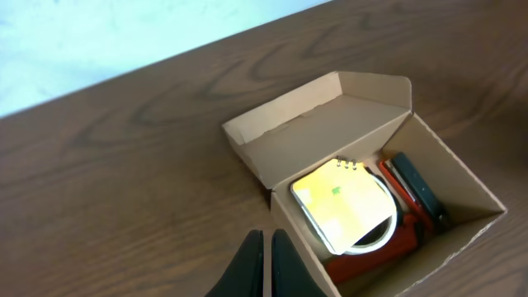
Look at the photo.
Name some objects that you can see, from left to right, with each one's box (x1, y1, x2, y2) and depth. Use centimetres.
- cardboard box: [224, 72, 507, 296], 33.2 cm
- yellow spiral notepad: [291, 159, 396, 254], 26.8 cm
- red tool: [325, 214, 424, 284], 32.5 cm
- white tape roll: [345, 176, 398, 255], 27.3 cm
- red tool: [379, 160, 435, 233], 33.5 cm
- dark green case: [391, 153, 449, 230], 32.8 cm

